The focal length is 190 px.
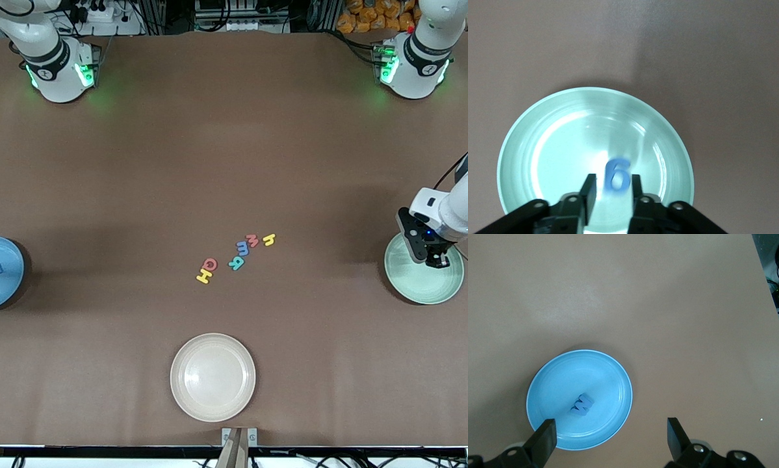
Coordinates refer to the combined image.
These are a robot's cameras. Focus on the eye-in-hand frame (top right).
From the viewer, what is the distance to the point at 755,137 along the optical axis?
195 mm

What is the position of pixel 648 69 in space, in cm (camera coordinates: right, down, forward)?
(2.4, -5.0, 19.4)

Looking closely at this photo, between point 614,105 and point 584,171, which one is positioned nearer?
point 614,105

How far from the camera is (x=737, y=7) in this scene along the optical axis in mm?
180

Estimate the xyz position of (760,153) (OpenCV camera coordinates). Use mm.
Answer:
(144, 36, 197)

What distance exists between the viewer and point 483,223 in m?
0.235

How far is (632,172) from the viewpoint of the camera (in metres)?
0.204

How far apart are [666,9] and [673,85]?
0.244 ft

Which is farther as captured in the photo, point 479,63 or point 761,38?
point 479,63

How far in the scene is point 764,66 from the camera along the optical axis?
7.29 inches

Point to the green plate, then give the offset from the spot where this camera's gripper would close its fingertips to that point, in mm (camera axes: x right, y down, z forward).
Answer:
[526,146], offset (-98, -32, 41)

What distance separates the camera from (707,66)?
18.9 cm

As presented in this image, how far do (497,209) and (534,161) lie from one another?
0.087 m

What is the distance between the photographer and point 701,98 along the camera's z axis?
194mm

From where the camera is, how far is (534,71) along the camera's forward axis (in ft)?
0.669

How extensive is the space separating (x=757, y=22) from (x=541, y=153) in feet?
0.848

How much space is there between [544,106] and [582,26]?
91mm
